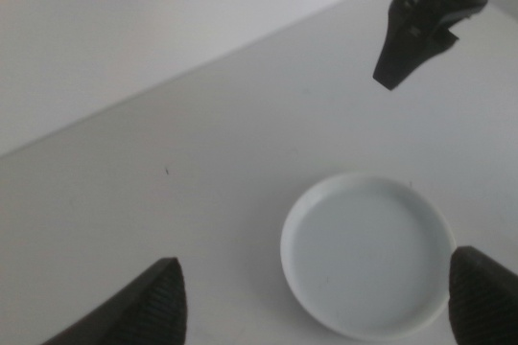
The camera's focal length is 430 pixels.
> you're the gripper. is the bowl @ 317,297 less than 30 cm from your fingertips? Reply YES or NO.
NO.
